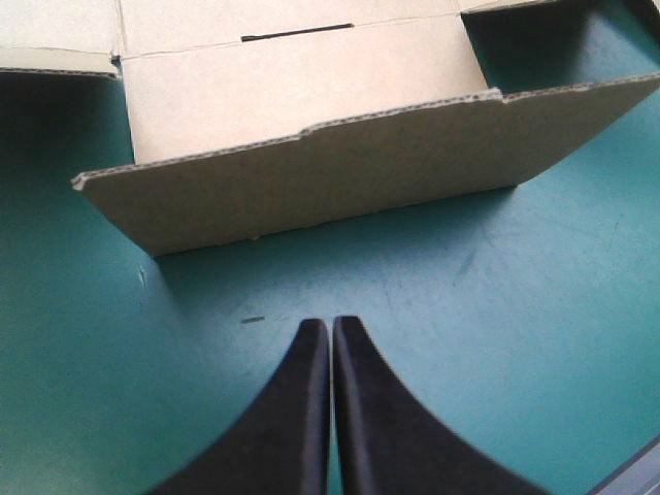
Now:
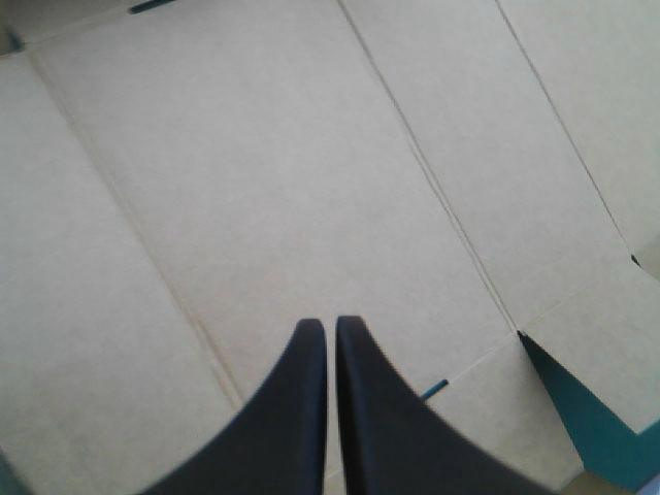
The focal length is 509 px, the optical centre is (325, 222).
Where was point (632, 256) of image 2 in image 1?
out of view
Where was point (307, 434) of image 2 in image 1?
on the gripper
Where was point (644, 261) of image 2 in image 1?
out of view
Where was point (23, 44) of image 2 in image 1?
out of view
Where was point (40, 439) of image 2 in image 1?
out of view
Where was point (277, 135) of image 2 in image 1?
out of view
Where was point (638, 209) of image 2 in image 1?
out of view
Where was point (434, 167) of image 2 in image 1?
out of view
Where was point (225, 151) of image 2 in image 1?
out of view
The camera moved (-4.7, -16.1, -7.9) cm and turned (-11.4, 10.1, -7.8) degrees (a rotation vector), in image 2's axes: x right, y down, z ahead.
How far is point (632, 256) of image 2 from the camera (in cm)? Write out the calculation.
Same point in image 1: out of view, so can't triangulate
Depth by eye ~ 38.4 cm
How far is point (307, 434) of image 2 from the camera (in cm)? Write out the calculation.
Same point in image 1: it moves with the camera, so can't triangulate
Depth by eye ~ 7.2 cm
